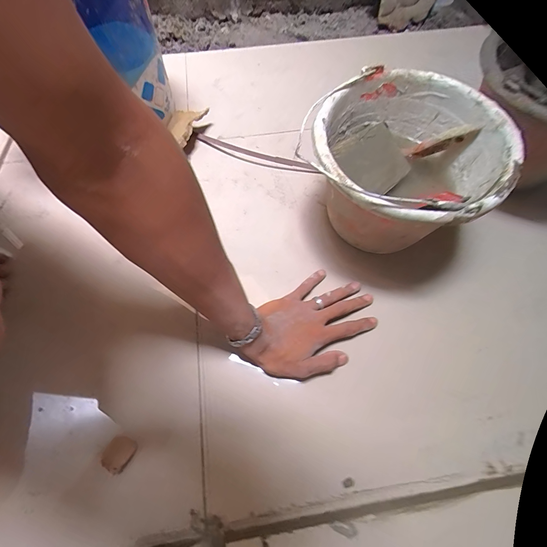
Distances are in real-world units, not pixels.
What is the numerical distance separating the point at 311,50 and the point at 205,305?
2.313 ft

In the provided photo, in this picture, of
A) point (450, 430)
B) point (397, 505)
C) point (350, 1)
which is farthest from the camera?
point (350, 1)

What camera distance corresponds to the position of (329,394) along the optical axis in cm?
37.7

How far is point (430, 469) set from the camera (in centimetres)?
34.1

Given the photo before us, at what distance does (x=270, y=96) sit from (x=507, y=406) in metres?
0.67

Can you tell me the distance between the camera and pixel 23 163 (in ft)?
1.84

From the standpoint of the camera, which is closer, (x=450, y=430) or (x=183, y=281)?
(x=183, y=281)

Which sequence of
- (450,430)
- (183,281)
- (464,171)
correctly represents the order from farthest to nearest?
(464,171) → (450,430) → (183,281)

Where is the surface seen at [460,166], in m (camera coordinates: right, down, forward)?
(0.261, -0.149, 0.415)

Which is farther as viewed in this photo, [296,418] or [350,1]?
[350,1]

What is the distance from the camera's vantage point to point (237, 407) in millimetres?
375

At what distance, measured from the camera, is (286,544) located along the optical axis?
0.30 m

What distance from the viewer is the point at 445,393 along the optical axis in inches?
14.72

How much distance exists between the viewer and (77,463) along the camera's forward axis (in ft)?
1.14

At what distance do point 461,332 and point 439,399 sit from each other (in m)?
0.09

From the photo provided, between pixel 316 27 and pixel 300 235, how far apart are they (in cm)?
69.0

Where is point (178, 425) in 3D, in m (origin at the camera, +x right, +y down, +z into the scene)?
(-0.115, 0.185, 0.361)

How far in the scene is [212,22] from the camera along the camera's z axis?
815 mm

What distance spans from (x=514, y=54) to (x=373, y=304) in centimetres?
47.0

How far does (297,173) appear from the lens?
1.756 feet

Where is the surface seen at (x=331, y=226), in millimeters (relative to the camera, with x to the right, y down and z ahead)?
(95, -76, 487)

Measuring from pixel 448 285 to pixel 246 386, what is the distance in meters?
0.32

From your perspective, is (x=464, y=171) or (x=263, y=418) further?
(x=464, y=171)
